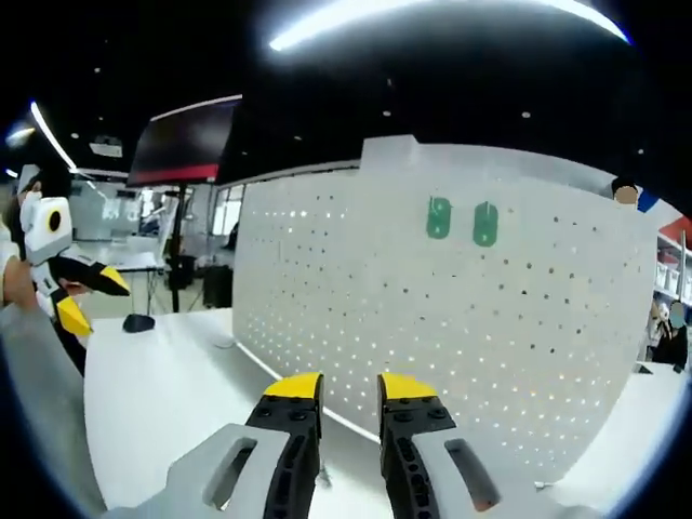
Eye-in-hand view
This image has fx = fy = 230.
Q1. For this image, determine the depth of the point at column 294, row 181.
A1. 14.2 inches.

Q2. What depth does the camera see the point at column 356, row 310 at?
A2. 11.4 inches.

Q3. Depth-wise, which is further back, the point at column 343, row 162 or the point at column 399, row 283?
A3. The point at column 343, row 162.

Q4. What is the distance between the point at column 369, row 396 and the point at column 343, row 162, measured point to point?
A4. 156.5 inches.

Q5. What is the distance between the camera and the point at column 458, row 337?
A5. 8.5 inches.

